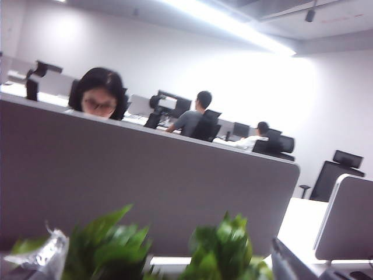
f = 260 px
**Question:** Of the two, the plant at column 221, row 251 and pixel column 84, row 88, which one is farther back?
**Answer:** Pixel column 84, row 88.

**Question:** I'm wondering how far the plant at column 221, row 251 is from pixel column 202, row 111. Measure in m. A rough figure will do.
**Answer:** 2.9 metres.

**Question:** Looking at this photo, what's the depth of pixel column 71, row 29 in m? A rough figure will do.
**Answer:** 5.0 metres.

**Question:** Report the depth value at pixel column 202, row 111. Measure in m. A rough figure will do.
**Answer:** 3.2 metres.

